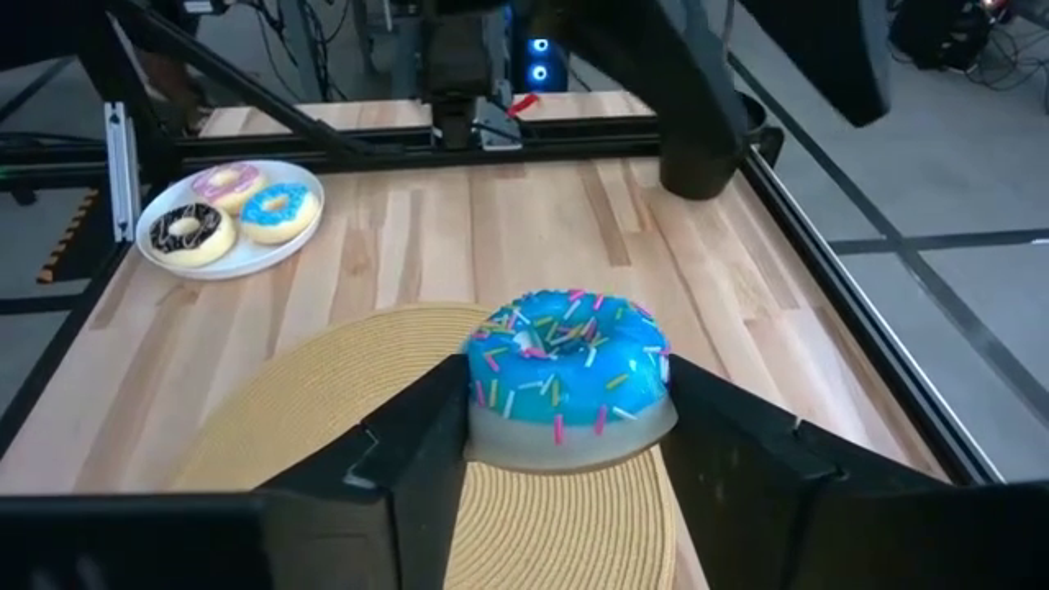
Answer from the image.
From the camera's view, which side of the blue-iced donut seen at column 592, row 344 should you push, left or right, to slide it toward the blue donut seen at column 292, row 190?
right
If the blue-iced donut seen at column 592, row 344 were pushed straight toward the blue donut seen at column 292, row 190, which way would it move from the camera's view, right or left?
left
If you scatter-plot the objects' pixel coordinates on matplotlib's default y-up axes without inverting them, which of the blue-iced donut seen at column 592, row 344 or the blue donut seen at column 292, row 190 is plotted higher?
the blue-iced donut
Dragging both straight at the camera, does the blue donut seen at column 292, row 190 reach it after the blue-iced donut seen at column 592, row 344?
yes
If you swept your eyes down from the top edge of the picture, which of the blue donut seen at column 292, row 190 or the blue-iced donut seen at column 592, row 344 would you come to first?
the blue donut
